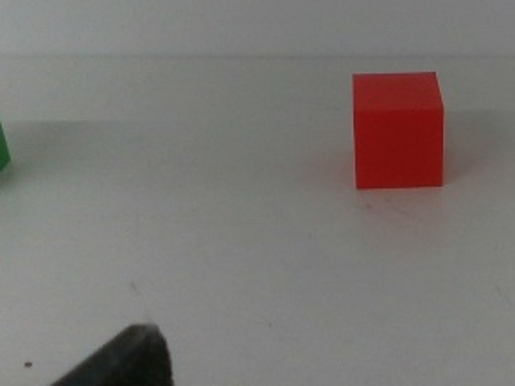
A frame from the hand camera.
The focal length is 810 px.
Give your best guess for how wide the red cube is.

4.9cm wide.

Camera distance of the red cube?

The depth is 44.3cm.

